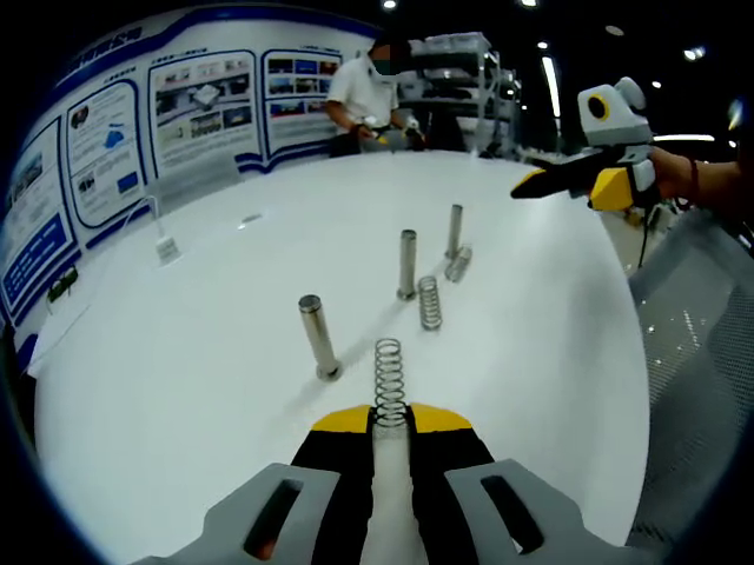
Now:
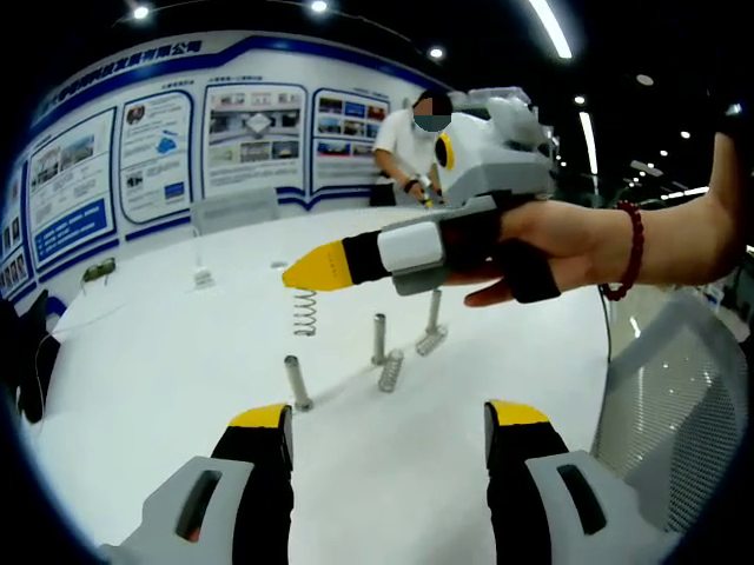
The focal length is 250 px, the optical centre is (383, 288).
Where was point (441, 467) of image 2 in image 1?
[529, 406]
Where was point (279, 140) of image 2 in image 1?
[230, 108]
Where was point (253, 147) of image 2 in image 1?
[204, 120]
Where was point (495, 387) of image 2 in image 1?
[542, 306]
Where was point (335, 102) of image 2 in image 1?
[284, 62]
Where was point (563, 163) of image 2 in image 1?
[524, 106]
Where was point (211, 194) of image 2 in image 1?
[165, 175]
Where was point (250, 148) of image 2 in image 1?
[200, 122]
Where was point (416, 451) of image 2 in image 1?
[495, 393]
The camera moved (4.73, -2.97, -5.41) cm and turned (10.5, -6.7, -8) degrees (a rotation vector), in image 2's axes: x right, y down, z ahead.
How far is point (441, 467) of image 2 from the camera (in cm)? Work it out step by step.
Match in image 1: (529, 406)
Lens distortion: too large to triangulate
Depth by eye ≈ 15.1 cm
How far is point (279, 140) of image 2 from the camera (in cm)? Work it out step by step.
Match in image 1: (230, 108)
Lens distortion: too large to triangulate
Depth by eye ≈ 179.5 cm
